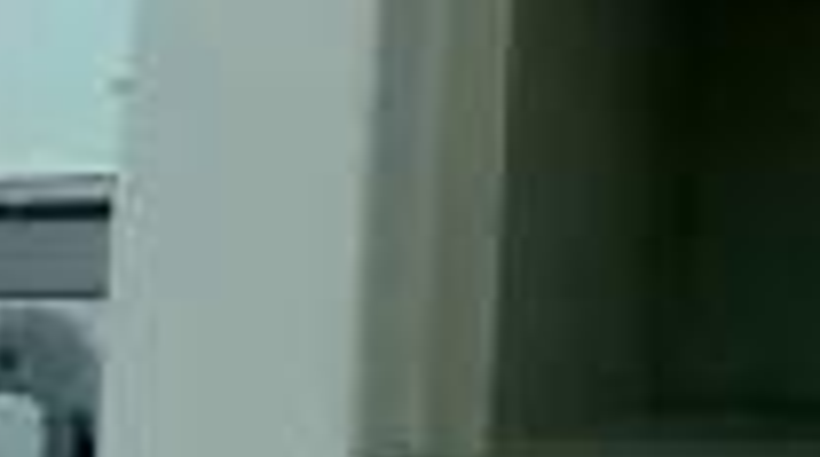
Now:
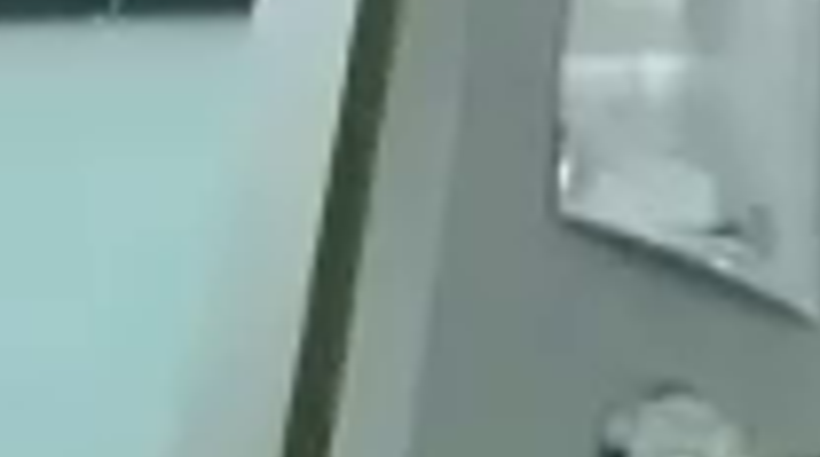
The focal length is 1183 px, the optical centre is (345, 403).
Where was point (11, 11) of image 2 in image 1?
out of view
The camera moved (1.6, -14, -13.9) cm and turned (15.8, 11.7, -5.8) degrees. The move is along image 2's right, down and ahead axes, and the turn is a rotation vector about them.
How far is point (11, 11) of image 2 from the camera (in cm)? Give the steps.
In image 1: out of view, so can't triangulate
Estimated depth ≈ 133.5 cm
